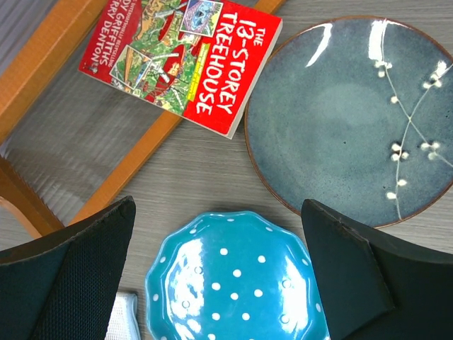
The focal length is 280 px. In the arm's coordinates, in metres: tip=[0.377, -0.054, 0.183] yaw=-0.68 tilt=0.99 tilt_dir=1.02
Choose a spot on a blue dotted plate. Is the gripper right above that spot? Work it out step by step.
Blue dotted plate: at (238, 284)
Spot straight below the gripper: (249, 202)
Gap right in the picture ≈ -0.012 m
Gap up in the picture ≈ -0.088 m
Picture right, in the arm's axes = (cos(yaw), sin(yaw)) = (cos(-0.68), sin(-0.68)) = (0.778, -0.629)
Picture up, in the arm's axes = (-sin(yaw), cos(yaw)) = (0.629, 0.778)
Move = gap right * picture right + gap up * picture up = -0.012 * (0.778, -0.629) + (-0.088) * (0.629, 0.778) = (-0.065, -0.061) m
Target = tip + move = (0.377, -0.054) + (-0.065, -0.061) = (0.312, -0.115) m
Length of the move = sqrt((-0.065)^2 + (-0.061)^2) = 0.089 m
Lined up (within 0.02 m)? 0.089 >= 0.02, so no
